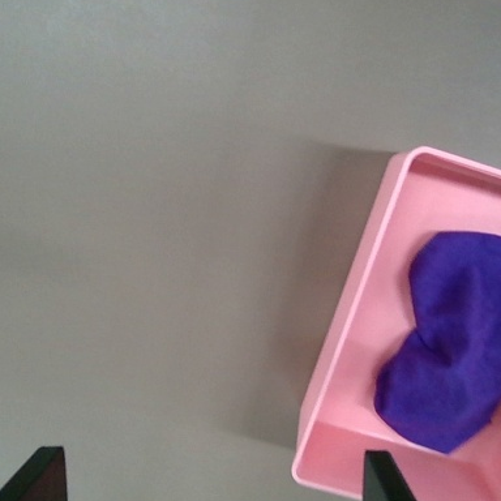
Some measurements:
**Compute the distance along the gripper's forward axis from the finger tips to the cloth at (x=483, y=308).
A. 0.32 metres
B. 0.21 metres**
A

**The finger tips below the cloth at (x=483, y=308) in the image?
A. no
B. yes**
B

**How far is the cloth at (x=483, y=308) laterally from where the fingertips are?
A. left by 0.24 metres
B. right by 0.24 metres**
B

